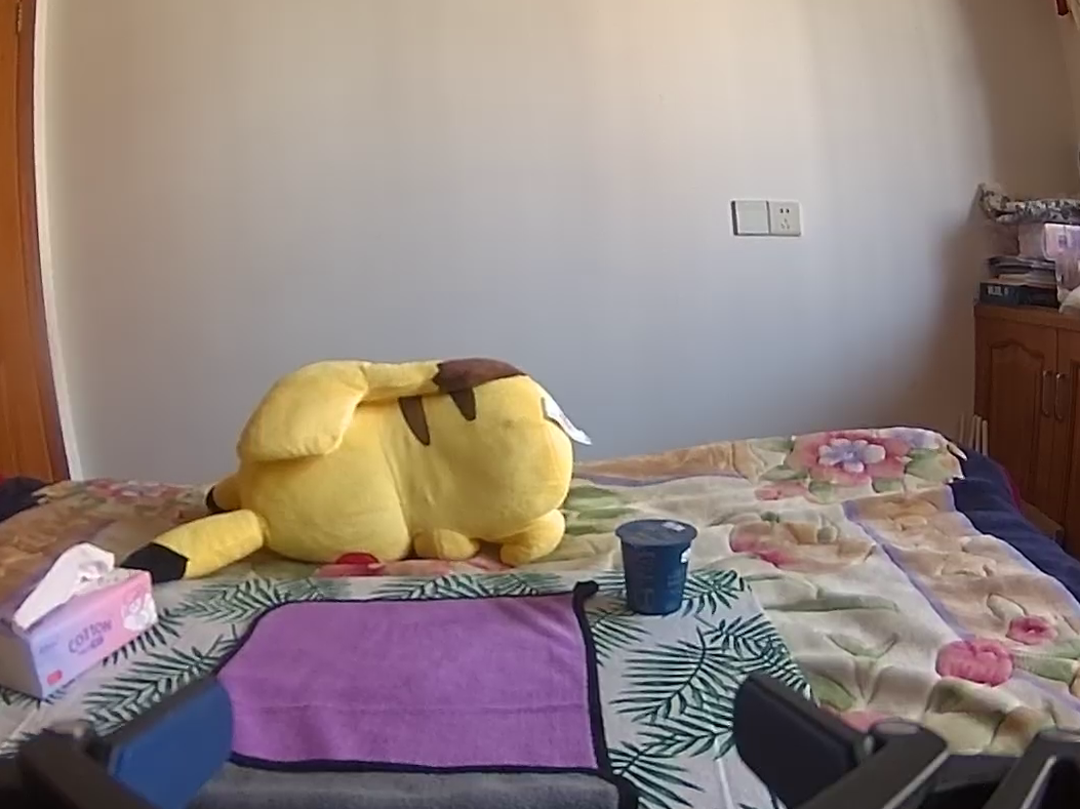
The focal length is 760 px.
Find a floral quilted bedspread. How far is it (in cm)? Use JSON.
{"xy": [838, 541], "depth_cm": 77.8}
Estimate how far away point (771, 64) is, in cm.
151.2
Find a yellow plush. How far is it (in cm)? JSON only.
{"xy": [433, 458], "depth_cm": 81.4}
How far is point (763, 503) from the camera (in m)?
0.91
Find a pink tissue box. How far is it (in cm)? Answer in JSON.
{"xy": [40, 657], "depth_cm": 50.1}
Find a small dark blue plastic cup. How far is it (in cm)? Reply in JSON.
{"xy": [655, 547], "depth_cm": 59.5}
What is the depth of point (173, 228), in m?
1.76
